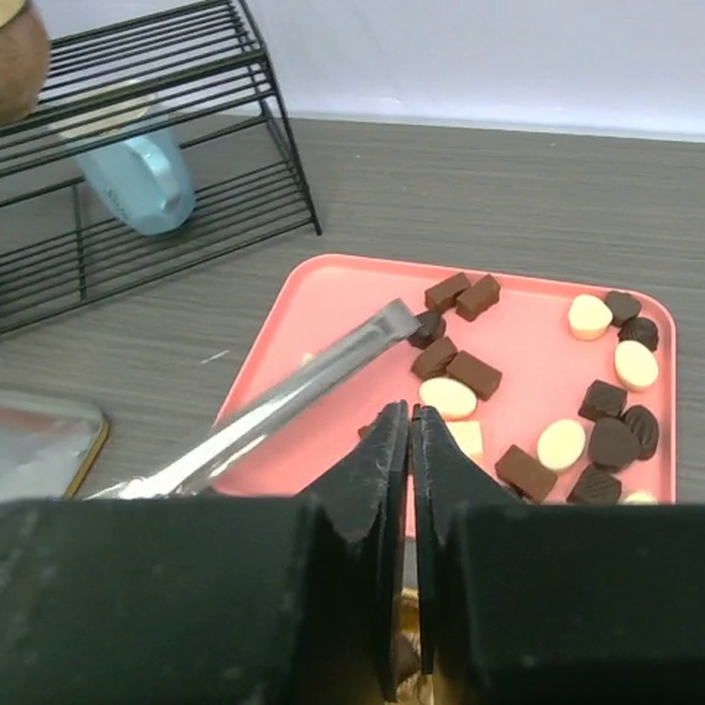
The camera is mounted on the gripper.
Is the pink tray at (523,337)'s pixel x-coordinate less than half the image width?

no

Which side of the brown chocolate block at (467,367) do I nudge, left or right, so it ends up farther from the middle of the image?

left

